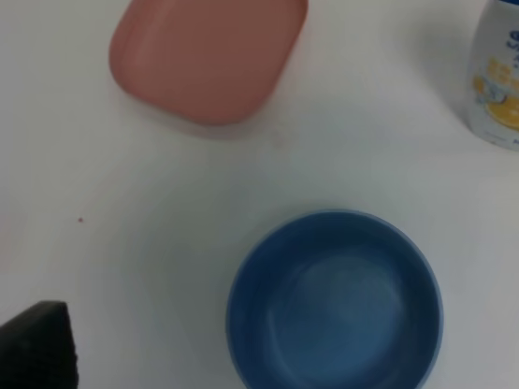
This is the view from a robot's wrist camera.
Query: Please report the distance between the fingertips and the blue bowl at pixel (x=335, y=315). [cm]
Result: 22.4 centimeters.
